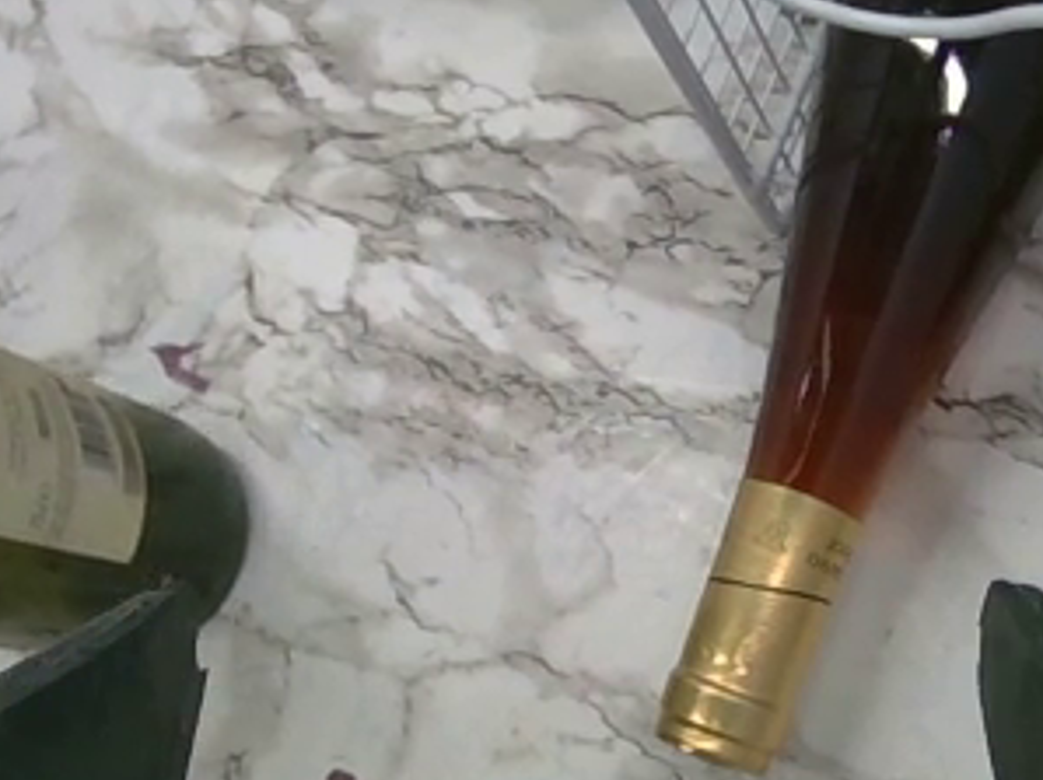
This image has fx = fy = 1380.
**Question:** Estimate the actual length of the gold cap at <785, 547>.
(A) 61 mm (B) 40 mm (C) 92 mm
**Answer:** A

